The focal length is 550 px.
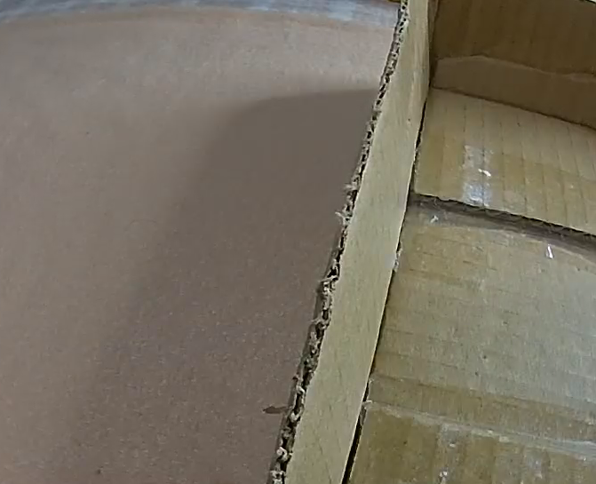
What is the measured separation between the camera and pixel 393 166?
152 mm

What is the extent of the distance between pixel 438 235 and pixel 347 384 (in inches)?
3.18

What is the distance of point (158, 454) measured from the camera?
0.136 m

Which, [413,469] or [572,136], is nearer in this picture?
[413,469]

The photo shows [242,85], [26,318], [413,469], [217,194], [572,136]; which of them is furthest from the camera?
[242,85]

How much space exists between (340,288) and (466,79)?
174 mm

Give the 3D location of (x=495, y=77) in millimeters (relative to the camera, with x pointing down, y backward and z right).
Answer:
(-78, -231, 87)

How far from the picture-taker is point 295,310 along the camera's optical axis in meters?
0.167

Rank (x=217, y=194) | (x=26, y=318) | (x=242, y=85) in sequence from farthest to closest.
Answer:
1. (x=242, y=85)
2. (x=217, y=194)
3. (x=26, y=318)

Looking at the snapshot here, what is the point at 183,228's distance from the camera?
0.190 meters

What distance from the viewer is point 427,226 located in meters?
0.183

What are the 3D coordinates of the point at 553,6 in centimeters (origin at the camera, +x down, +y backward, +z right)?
(-10.6, -20.1, 10.6)

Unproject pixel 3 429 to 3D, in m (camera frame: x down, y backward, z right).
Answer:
(0.052, -0.141, -0.089)

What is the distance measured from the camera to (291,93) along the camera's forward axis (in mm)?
244

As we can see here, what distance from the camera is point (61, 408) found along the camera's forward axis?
0.145 meters

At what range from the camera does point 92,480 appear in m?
0.131

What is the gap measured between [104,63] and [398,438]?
0.243 metres

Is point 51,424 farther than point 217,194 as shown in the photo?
No

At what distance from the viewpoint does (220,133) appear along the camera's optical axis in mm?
225

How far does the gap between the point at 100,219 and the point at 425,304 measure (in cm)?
11.9

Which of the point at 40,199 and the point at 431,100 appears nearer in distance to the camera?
the point at 40,199

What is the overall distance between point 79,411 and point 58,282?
5.1 cm

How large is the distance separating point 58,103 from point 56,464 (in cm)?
18.4
